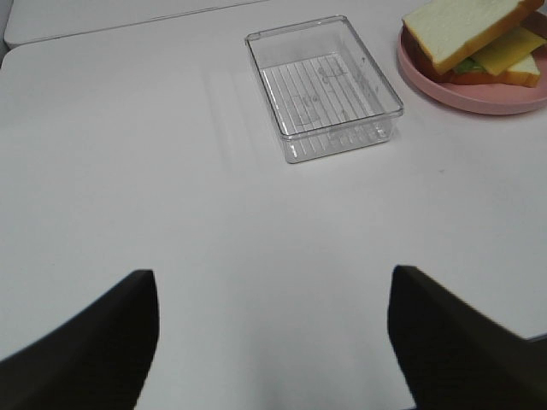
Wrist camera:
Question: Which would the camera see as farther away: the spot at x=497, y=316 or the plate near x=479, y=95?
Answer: The plate near x=479, y=95

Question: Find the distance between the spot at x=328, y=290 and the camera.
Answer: Around 37.1 cm

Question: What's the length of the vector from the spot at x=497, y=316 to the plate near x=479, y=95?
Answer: Around 27.3 cm

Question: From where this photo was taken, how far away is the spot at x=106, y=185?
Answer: Around 46.1 cm

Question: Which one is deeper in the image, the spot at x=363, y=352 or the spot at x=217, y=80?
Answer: The spot at x=217, y=80

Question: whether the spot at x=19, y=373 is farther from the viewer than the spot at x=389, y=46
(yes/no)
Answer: No

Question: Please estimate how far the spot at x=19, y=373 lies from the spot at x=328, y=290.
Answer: Around 32.1 cm

